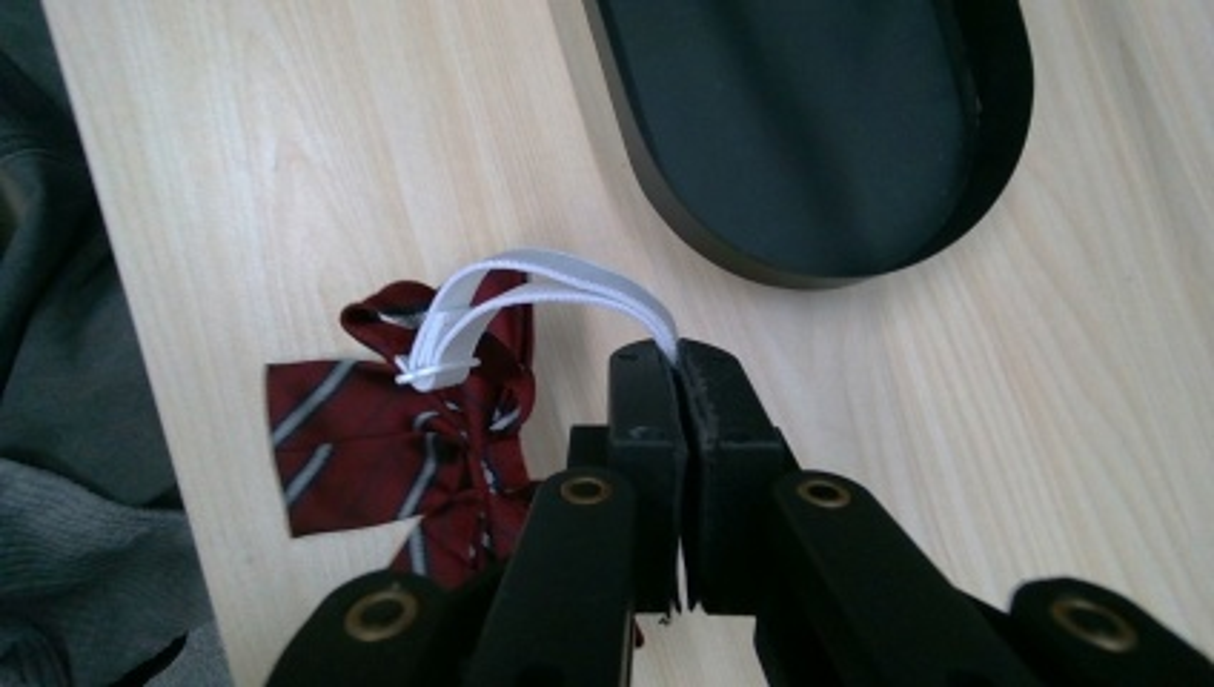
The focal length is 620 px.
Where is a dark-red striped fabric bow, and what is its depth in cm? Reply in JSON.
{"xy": [393, 450], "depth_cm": 22.6}
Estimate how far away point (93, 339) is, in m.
0.309
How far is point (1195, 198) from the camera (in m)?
0.270
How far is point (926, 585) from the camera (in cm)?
5.6
